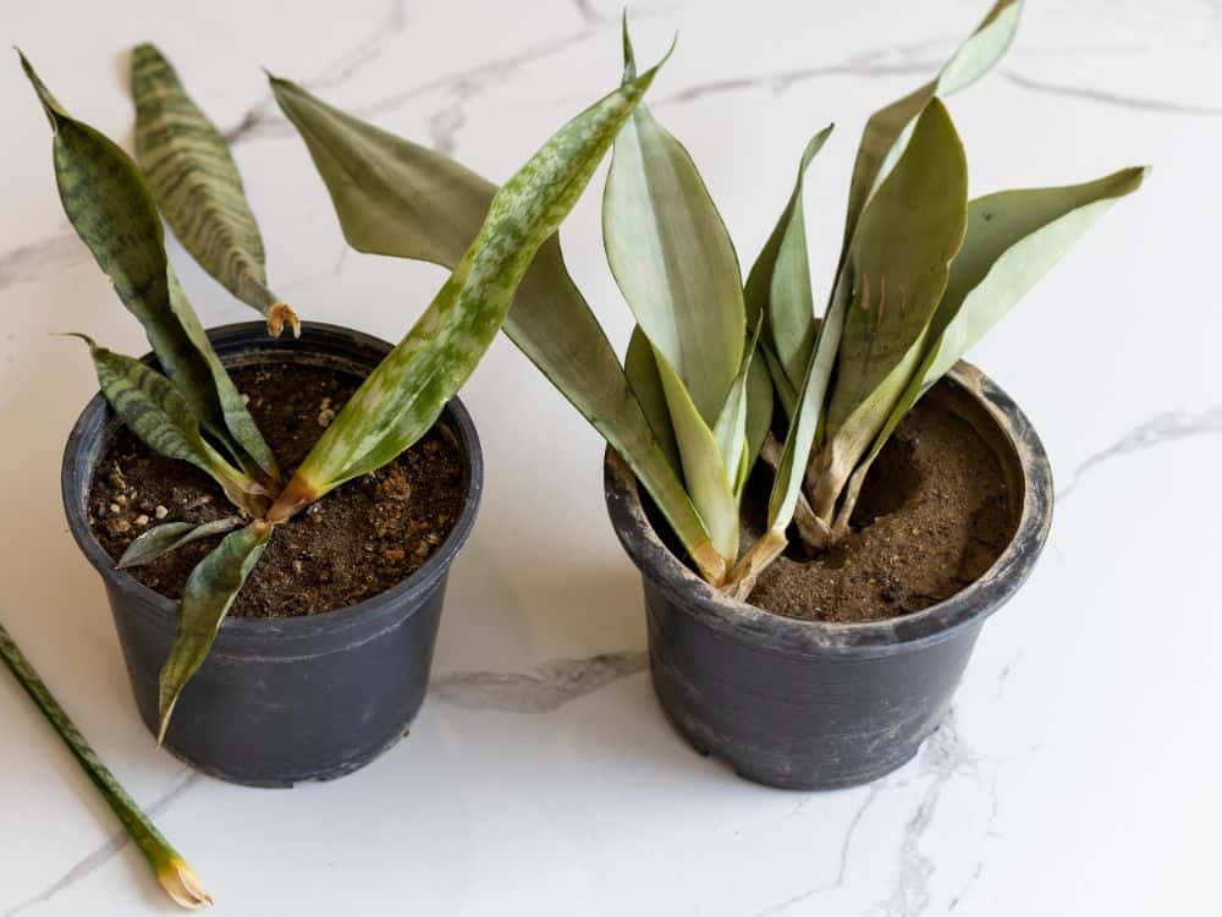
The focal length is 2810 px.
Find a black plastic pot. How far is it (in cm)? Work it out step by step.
Position in the image: (281, 660)
Edges: (254, 322), (298, 779)
Size in pixels = √((298 - 254)² + (779 - 322)²) = 459 px
Actual size ≈ 16.5 cm
Distance = focal length × actual size / size in pixels = 2810 × 16.5 / 459 = 101.0 cm
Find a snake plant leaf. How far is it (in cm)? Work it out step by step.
Position in the image: (543, 301)
Edges: (289, 81), (719, 574)
Size in pixels = √((719 - 289)² + (574 - 81)²) = 654 px
Actual size ≈ 23.1 cm
Distance = focal length × actual size / size in pixels = 2810 × 23.1 / 654 = 99.3 cm
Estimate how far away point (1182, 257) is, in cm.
123.8
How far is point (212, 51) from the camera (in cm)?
131.9
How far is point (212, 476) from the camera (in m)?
1.01
